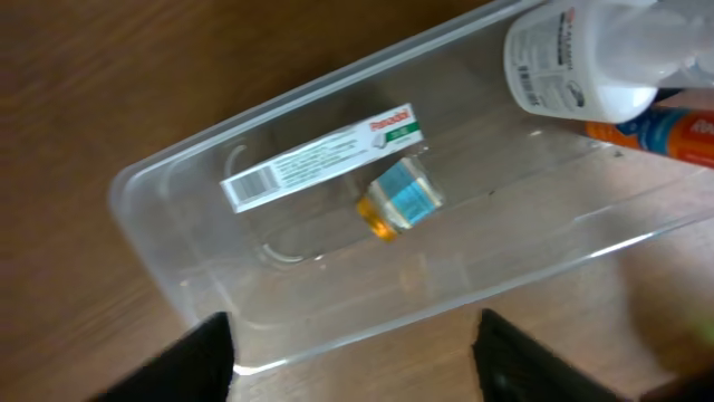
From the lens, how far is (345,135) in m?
0.209

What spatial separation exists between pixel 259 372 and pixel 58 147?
0.247m

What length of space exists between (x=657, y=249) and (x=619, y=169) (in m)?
0.083

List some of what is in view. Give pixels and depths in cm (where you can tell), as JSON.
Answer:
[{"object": "white bottle", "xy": [580, 56], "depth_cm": 15.7}, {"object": "container", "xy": [156, 223]}, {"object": "small blue packet", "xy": [403, 200], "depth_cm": 23.5}, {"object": "white box", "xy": [324, 156], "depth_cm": 21.3}, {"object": "orange bottle", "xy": [669, 133], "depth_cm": 19.0}]

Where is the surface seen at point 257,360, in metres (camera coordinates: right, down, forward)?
(-0.093, 0.144, 0.328)

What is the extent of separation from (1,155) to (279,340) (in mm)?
258

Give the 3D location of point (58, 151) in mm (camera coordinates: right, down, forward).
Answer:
(-225, -38, 269)

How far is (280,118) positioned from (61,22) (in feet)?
0.515

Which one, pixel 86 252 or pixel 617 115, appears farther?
pixel 86 252

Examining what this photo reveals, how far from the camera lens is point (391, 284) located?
0.994 ft

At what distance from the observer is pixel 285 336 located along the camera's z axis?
12.60 inches

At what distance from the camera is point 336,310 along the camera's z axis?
1.022 ft

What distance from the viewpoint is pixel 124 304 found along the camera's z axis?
0.310 meters

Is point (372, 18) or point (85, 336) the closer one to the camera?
point (372, 18)

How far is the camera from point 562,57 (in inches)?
6.69

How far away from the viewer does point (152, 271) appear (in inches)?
11.82

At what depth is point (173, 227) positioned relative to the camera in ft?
0.944

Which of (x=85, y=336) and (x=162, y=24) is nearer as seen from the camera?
(x=162, y=24)
